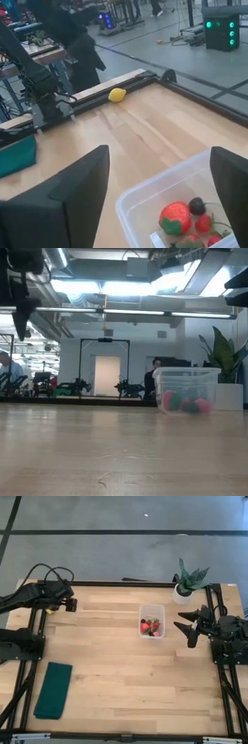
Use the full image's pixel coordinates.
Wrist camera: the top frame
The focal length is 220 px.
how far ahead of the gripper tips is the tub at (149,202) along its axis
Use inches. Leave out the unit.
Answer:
6.3
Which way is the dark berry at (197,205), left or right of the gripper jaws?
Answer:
right
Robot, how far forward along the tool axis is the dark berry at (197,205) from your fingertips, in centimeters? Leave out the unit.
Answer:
17.7
